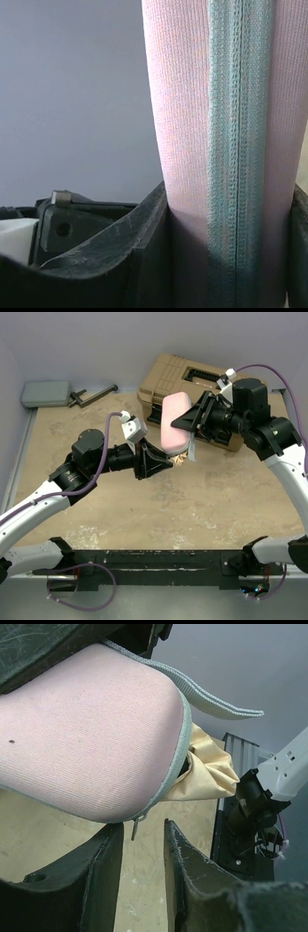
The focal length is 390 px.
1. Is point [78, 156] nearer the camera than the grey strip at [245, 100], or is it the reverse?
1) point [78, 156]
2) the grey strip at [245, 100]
2
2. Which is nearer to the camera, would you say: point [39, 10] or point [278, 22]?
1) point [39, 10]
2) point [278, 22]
2
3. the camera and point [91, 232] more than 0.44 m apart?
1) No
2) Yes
1
